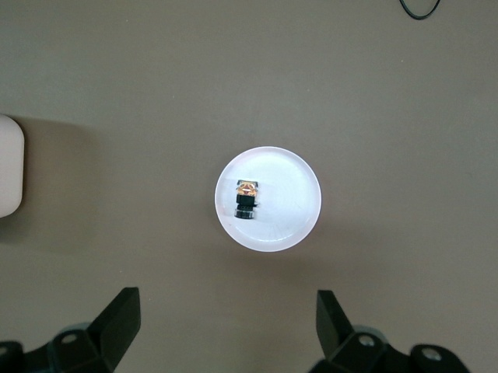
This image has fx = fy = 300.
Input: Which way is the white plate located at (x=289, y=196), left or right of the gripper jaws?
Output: Right.
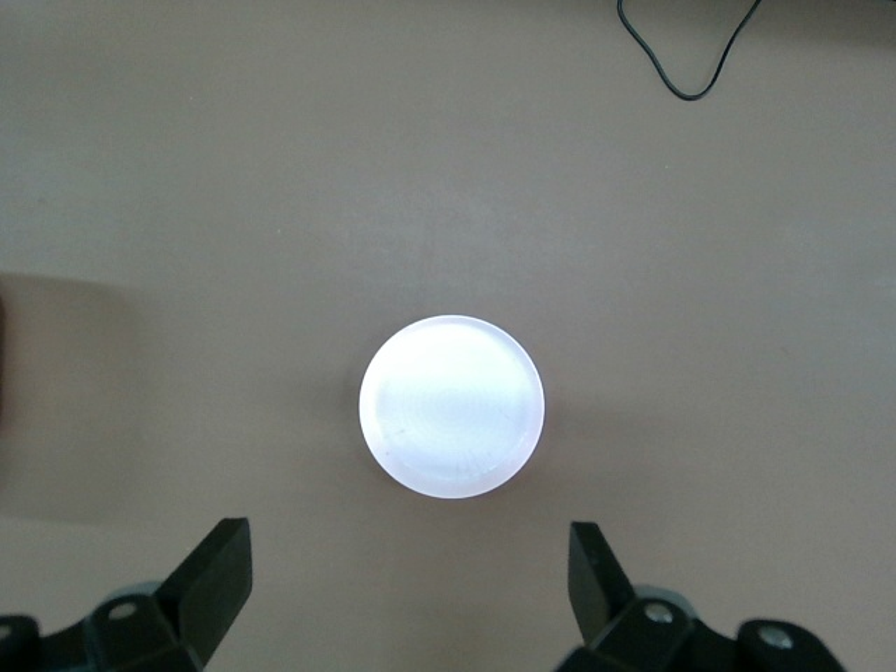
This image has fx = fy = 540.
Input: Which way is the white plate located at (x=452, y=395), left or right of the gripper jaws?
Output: Right.
